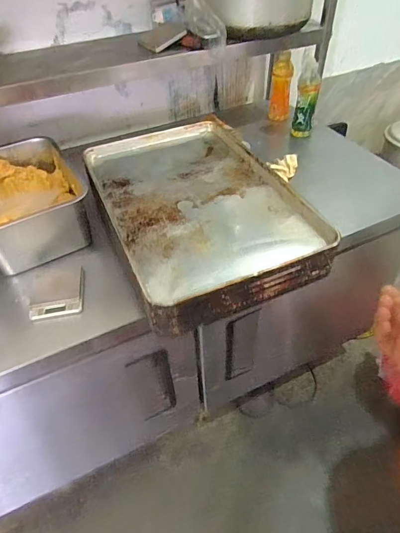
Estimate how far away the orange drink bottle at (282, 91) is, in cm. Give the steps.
Edges: (285, 50), (277, 122)
Physical size ≈ 25.0 cm
Size in pixels = √((285 - 277)² + (122 - 50)²) = 72 px
Focal length ≈ 360 px
Distance from the camera = focal length × physical size / size in pixels = 360 × 25.0 / 72 = 125.0 cm
